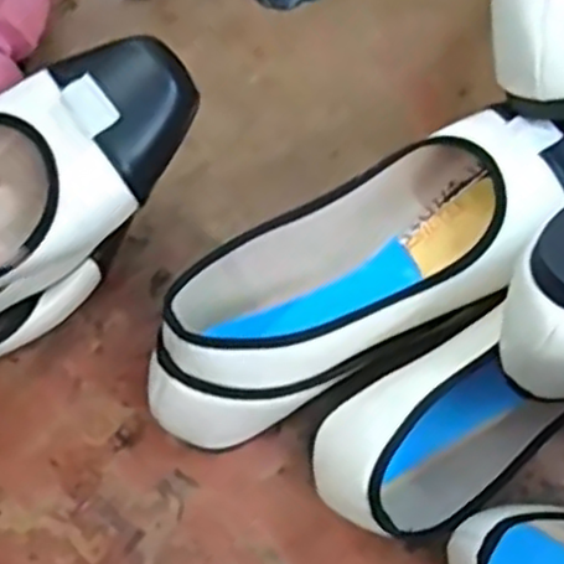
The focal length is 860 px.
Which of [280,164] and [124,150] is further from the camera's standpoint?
[280,164]

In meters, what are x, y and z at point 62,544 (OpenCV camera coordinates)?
(-0.111, 0.134, 0.443)

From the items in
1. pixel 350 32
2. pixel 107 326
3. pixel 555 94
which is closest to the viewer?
pixel 555 94

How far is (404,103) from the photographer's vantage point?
0.535 m

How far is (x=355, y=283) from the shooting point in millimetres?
443

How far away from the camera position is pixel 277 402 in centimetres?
41.4

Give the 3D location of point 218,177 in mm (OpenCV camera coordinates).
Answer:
(-37, -62, 534)

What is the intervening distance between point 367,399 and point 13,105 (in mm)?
209

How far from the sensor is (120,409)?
0.473m

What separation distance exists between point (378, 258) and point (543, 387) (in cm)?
12.9

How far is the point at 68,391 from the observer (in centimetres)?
48.1

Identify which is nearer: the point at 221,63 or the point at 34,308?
the point at 34,308

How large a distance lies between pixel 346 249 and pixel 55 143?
0.153 meters

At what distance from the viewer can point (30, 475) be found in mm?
462

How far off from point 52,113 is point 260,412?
16.4 cm

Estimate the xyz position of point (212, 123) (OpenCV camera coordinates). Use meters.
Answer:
(-0.042, -0.097, 0.546)

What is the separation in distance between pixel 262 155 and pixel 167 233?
75 millimetres

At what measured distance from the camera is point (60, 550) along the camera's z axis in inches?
17.40

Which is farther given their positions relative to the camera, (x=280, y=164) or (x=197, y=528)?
(x=280, y=164)

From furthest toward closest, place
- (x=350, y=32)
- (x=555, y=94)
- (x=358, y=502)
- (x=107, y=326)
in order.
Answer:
(x=350, y=32) → (x=107, y=326) → (x=555, y=94) → (x=358, y=502)

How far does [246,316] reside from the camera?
44.5 cm

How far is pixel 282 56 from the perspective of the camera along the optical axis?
56.3cm

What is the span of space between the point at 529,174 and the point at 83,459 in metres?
0.273
